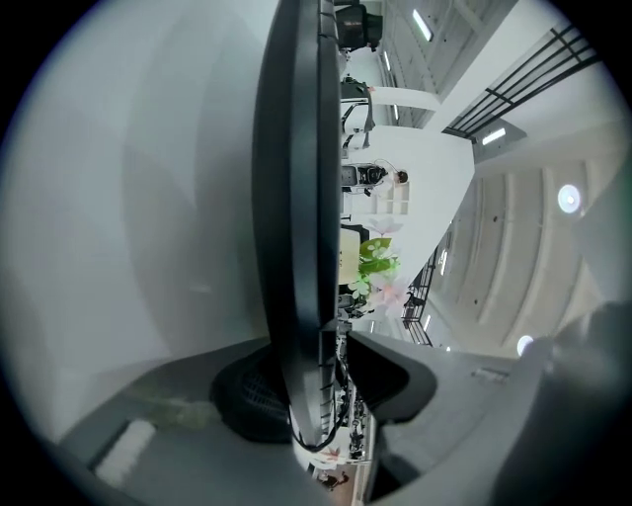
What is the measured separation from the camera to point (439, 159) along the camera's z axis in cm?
220.7

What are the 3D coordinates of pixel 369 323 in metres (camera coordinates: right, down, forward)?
(1.993, 2.689, 5.525)

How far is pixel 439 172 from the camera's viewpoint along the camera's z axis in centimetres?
228.8

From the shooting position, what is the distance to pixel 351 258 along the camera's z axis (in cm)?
28.3

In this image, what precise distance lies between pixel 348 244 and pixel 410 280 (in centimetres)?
354.0

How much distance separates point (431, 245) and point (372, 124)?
260.4 centimetres

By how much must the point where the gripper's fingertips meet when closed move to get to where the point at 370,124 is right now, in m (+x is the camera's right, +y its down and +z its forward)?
(0.692, -1.894, 1.482)

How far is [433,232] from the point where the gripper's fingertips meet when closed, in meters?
3.561

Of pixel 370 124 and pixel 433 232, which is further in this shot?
pixel 433 232

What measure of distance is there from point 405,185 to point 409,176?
212 mm

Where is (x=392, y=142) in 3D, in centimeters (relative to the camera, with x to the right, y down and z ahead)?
(142.4, -225.1, 233.5)

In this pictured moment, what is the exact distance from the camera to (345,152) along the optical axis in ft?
7.480

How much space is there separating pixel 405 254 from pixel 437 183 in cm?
165.1

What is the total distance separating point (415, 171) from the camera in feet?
7.887

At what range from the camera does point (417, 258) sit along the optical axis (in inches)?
115.74

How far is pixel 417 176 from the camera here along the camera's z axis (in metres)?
2.424

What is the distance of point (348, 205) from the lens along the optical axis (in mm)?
2798

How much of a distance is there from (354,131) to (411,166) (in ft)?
4.682

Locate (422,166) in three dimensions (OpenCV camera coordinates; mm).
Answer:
(2021, -1796, 2342)

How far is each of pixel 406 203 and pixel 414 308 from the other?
3542 mm

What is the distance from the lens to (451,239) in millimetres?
5146
